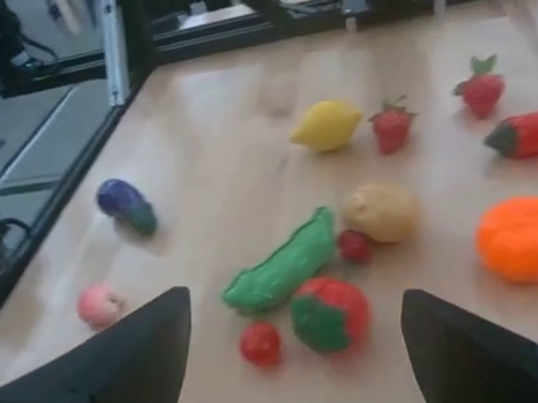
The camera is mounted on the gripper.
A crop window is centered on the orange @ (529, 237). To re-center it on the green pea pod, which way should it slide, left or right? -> Left
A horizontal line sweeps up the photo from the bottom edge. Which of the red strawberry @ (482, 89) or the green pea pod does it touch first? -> The green pea pod
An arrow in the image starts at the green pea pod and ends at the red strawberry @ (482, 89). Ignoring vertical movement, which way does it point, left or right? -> Right
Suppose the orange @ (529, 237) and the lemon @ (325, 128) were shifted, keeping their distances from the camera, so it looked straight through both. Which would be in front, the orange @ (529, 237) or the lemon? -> The orange
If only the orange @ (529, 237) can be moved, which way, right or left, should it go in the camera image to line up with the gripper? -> Left
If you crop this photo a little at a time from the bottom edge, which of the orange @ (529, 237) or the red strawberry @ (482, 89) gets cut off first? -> The orange
